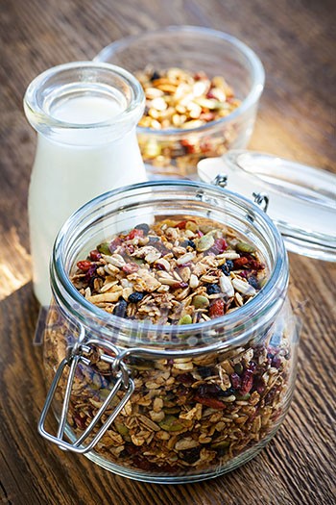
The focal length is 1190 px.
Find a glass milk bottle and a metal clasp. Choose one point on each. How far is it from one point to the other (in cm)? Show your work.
Glass milk bottle: at (78, 148), depth: about 59.0 cm
Metal clasp: at (73, 365), depth: about 52.5 cm
Difference across the image: about 10.1 cm
Depth difference = 59.0 - 52.5 = 6.5 cm
Straight-line distance = sqrt(difference across the image^2 + depth difference^2) = sqrt(10.1^2 + 6.5^2) = 12.0 cm
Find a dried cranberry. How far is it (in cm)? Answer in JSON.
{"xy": [210, 402], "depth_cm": 52.3}
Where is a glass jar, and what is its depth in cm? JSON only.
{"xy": [169, 366], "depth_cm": 51.6}
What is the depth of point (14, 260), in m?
0.684
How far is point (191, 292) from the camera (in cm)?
53.6
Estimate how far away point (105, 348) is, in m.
0.518
